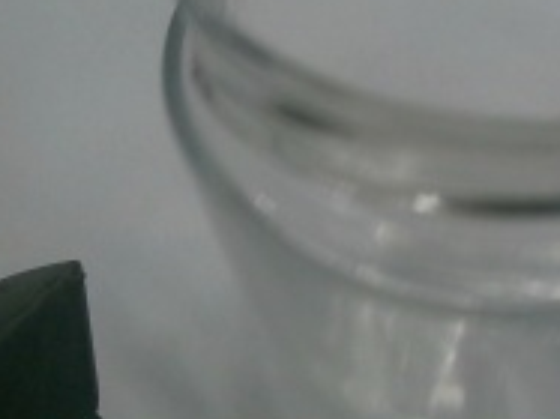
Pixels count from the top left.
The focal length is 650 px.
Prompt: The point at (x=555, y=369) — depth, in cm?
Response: about 13.8cm

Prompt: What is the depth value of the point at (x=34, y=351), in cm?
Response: about 7.6cm

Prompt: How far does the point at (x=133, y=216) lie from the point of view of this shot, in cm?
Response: about 18.6cm

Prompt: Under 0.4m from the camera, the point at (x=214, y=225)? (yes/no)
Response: yes

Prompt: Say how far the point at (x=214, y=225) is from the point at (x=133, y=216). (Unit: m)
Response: about 0.024m

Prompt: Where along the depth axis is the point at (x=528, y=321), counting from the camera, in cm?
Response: about 14.4cm

